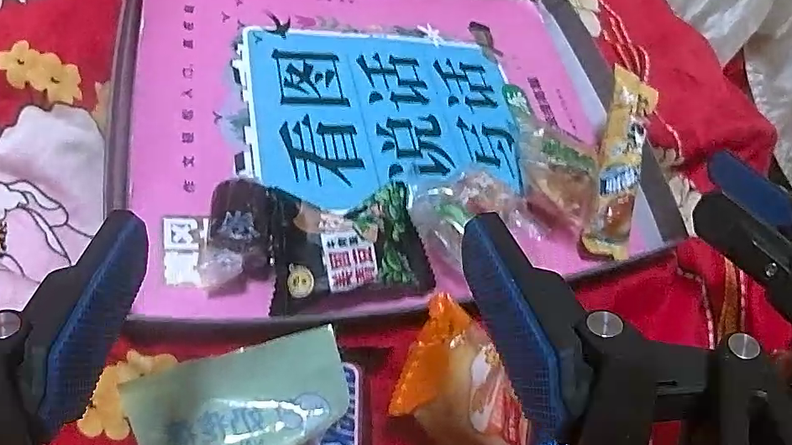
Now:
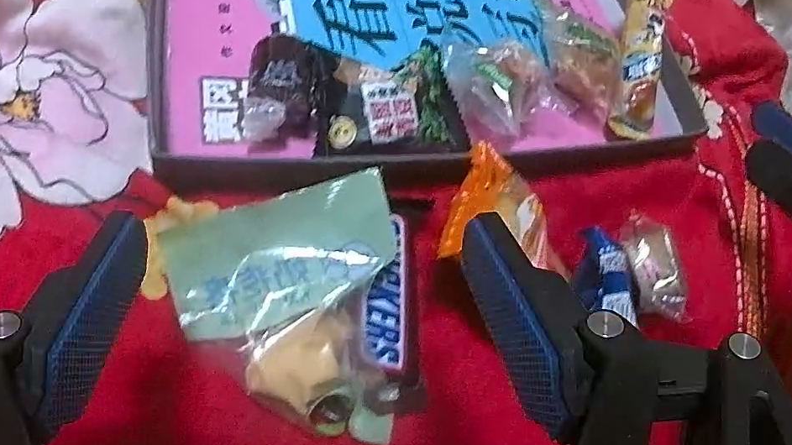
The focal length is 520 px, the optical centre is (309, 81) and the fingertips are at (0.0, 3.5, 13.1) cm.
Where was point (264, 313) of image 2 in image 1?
out of view
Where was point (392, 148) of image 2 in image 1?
[351, 295]
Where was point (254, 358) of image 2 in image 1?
out of view
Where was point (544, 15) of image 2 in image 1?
[521, 126]
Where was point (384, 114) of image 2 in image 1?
[343, 264]
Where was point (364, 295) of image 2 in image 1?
[317, 442]
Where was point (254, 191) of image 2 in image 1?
[211, 344]
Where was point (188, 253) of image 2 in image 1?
[148, 401]
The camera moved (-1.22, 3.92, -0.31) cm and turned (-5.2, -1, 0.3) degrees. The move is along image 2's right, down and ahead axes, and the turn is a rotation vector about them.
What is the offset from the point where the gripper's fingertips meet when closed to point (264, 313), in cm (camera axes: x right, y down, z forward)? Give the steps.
Same point in image 1: out of view, so can't triangulate
Depth ≈ 15.2 cm
Right of the camera ≈ -1.4 cm
Down from the camera ≈ 7.3 cm
Offset = (right, down, depth) - fingertips = (-1.4, 7.3, 15.2) - (0.0, 3.5, 13.1) = (-1.4, 3.8, 2.1) cm
If I closed now, would that point be between the fingertips? no
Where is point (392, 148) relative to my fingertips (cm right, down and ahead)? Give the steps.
Same point in image 1: (351, 295)
Lens distortion: too large to triangulate
Depth ≈ 19.7 cm
Right of the camera = (x - centre x) × depth / focal length = (392 - 309) × 19.7 / 520 = 3.1 cm
Down from the camera = (y - centre y) × depth / focal length = (148 - 81) × 19.7 / 520 = 2.5 cm
Offset = (right, down, depth) - fingertips = (3.1, 2.5, 19.7) - (0.0, 3.5, 13.1) = (3.1, -1.0, 6.6) cm
If I closed now, would that point be between the fingertips? no
